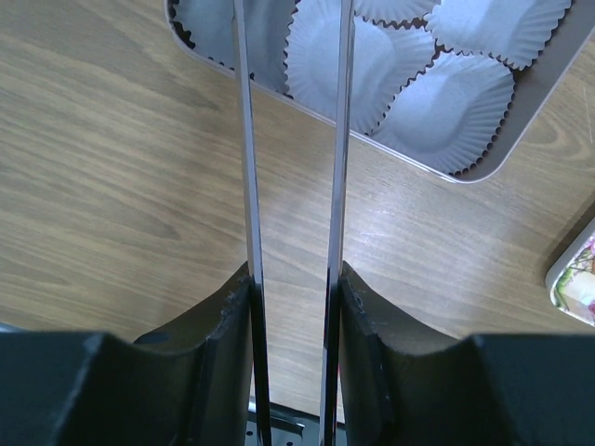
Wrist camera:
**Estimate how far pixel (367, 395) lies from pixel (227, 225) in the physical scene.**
Around 19.6cm.

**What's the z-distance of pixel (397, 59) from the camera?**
Around 20.5cm.

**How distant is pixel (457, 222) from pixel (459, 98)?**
Around 8.9cm.

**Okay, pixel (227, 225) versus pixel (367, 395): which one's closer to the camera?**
Pixel (367, 395).

